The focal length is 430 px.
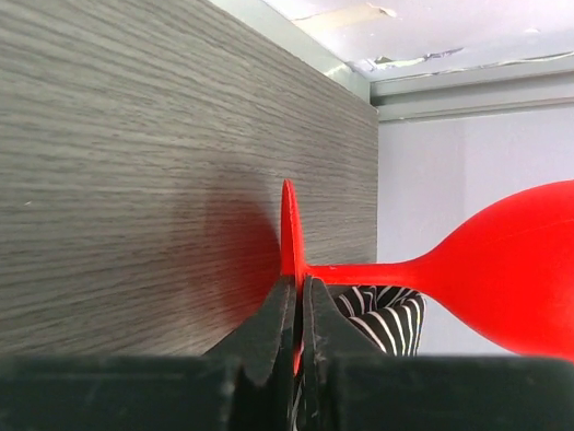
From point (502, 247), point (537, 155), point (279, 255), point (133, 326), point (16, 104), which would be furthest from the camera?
point (537, 155)

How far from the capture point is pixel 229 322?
171mm

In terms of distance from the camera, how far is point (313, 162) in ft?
0.767

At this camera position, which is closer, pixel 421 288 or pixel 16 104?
pixel 16 104

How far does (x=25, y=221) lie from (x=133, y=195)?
3.2 cm

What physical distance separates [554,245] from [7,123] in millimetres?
174

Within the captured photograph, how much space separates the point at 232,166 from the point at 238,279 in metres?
0.046

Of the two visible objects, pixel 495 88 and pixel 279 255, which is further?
pixel 495 88

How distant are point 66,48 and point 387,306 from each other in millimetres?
192

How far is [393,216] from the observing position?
0.377 metres

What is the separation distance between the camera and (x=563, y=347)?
0.500ft

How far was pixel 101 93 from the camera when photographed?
0.399 ft

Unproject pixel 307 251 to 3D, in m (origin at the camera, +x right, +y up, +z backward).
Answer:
(0.011, -0.019, -0.228)

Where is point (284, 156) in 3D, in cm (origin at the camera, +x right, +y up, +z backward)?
(-0.1, 2.8, -20.8)

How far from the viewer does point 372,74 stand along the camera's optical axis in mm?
352

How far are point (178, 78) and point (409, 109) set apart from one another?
259mm

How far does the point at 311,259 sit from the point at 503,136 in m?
0.206

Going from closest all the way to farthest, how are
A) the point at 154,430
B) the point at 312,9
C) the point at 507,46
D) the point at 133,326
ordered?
the point at 154,430, the point at 133,326, the point at 312,9, the point at 507,46

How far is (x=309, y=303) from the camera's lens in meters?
0.112

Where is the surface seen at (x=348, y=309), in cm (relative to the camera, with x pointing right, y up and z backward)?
(3.4, -5.2, -23.4)

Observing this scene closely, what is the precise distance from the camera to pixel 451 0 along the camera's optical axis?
0.223 meters

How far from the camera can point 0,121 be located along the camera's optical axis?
99 mm

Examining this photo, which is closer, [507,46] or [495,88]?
[507,46]
